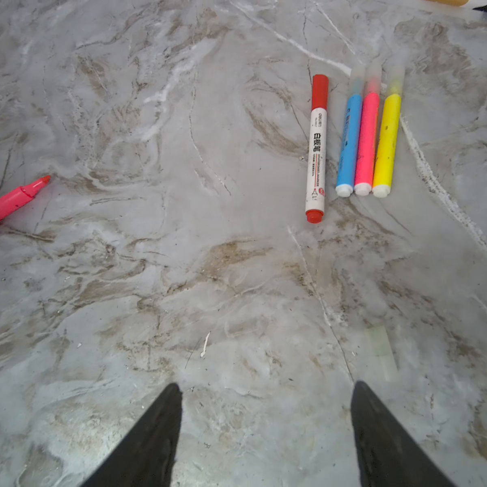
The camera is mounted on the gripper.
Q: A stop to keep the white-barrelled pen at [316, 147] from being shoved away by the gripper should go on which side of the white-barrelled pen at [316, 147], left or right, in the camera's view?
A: right
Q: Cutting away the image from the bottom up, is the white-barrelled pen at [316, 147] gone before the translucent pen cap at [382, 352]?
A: no
